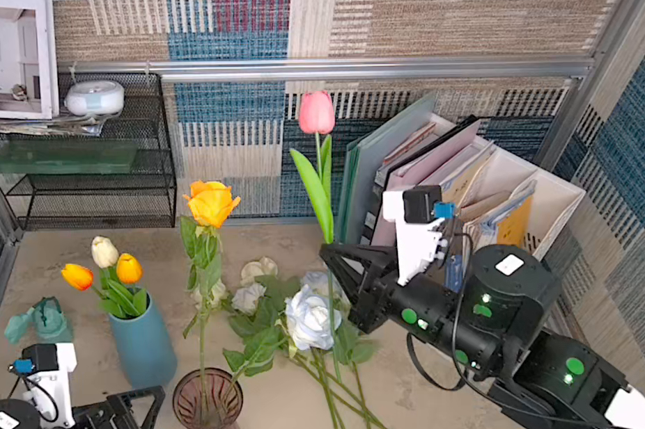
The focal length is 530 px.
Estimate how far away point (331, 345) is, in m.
0.62
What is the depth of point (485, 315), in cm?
43.7
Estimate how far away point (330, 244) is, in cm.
58.4
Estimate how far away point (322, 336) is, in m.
0.62
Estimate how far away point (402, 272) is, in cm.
50.7
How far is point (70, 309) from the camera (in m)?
1.08
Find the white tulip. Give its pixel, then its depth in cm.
(104, 253), 74.6 cm
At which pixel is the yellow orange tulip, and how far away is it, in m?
(129, 269), 0.722 m
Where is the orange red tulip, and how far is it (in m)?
(81, 277), 0.743 m
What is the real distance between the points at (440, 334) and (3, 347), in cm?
85.0
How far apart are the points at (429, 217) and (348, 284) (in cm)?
12.3
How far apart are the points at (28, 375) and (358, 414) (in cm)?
58.7
